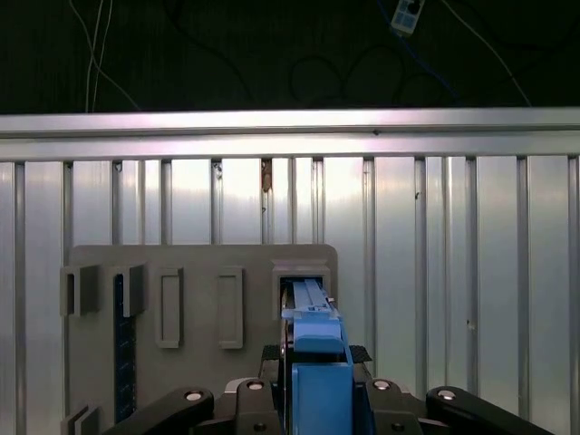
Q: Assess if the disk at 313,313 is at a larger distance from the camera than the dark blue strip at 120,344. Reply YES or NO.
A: NO.
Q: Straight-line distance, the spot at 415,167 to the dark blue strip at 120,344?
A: About 25.8 cm.
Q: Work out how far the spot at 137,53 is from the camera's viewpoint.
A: About 112.6 cm.
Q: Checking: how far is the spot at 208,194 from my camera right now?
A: About 28.3 cm.
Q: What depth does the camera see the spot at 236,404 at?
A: About 10.5 cm.
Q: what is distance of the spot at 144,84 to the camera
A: About 112.5 cm.
